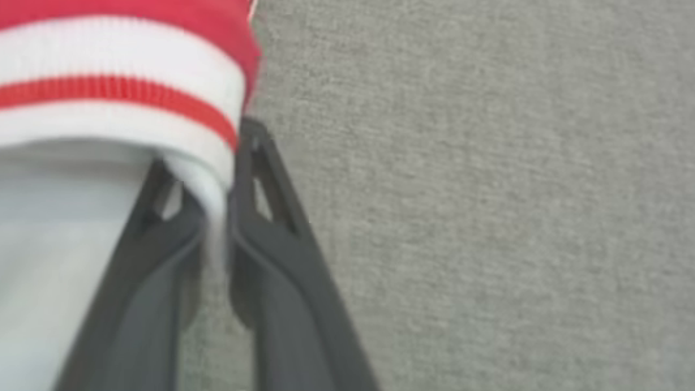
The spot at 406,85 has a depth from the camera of 17.6 centimeters.
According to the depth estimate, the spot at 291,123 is 15.9 centimeters from the camera.
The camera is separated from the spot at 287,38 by 16.8 centimeters.
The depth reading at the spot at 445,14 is 19.1 centimeters.
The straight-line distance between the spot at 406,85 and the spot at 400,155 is 2.2 centimeters.
